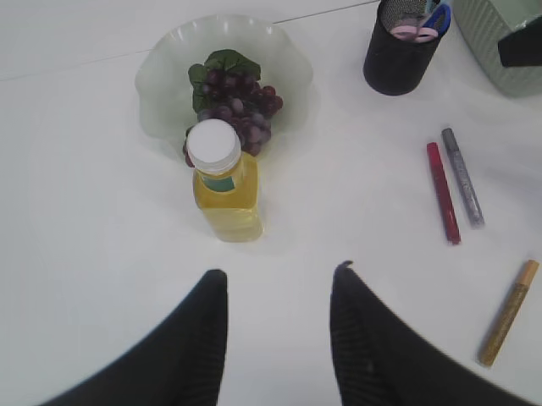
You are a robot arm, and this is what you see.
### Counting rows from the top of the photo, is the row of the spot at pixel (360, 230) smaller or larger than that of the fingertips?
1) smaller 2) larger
1) smaller

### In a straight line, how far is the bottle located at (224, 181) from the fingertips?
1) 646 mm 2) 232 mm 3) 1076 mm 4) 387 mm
2) 232 mm

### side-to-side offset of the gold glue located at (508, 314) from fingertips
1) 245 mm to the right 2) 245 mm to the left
1) 245 mm to the right

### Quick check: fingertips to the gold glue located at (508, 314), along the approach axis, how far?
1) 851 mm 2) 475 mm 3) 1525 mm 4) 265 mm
4) 265 mm

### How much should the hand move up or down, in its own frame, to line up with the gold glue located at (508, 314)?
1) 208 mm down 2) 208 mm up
1) 208 mm down

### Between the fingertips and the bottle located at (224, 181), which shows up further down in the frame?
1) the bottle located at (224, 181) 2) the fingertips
2) the fingertips

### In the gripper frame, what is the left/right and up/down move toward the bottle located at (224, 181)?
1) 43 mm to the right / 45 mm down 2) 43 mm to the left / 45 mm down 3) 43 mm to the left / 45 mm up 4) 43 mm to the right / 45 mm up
2) 43 mm to the left / 45 mm down

